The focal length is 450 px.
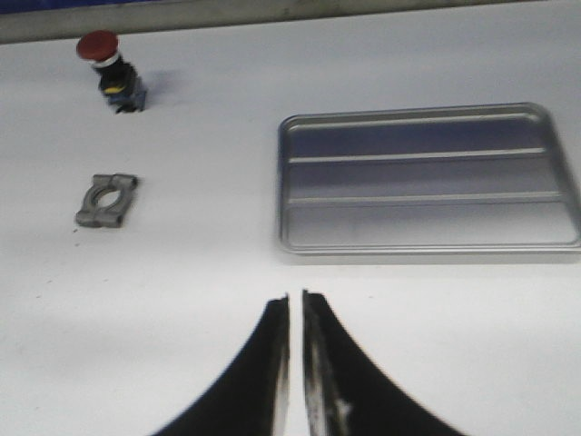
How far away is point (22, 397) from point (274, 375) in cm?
32.2

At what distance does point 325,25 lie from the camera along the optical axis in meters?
0.500

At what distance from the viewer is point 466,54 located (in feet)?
1.477

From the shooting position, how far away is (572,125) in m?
0.392

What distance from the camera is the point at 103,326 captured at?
1.118ft

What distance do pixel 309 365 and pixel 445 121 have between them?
0.352 m

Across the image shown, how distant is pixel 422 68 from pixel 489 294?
0.237 m

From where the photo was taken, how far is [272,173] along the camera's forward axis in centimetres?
40.1

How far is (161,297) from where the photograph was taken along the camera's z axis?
13.70 inches

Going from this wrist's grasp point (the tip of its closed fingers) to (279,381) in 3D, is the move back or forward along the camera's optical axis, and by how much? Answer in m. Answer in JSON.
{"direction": "back", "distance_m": 0.035}

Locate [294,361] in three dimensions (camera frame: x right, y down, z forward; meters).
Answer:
(0.005, 0.107, 0.311)

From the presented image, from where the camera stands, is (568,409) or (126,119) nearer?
(568,409)

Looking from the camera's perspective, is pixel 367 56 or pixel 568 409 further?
pixel 367 56

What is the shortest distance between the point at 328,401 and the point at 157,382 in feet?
0.910

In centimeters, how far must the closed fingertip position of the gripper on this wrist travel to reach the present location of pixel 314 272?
23.0

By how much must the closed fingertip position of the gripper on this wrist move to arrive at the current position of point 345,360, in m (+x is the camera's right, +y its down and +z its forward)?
(0.007, -0.004, -0.035)

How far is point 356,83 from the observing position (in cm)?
44.8

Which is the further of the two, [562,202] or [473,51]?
[473,51]

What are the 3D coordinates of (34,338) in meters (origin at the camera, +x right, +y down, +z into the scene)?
(-0.192, 0.099, 0.342)

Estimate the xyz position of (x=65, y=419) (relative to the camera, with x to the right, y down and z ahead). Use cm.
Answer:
(-15.2, 14.4, 30.8)

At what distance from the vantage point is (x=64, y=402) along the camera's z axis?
31.4 cm

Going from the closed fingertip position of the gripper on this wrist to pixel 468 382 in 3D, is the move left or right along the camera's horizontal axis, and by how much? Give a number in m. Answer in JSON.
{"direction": "right", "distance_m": 0.114}

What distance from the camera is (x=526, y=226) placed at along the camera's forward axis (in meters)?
0.344

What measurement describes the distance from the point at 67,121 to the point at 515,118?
433 millimetres

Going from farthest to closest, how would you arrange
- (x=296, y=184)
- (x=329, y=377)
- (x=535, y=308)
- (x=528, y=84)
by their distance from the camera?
(x=528, y=84) → (x=296, y=184) → (x=535, y=308) → (x=329, y=377)

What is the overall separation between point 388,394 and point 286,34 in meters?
0.482

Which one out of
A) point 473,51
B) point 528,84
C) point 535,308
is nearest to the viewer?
point 535,308
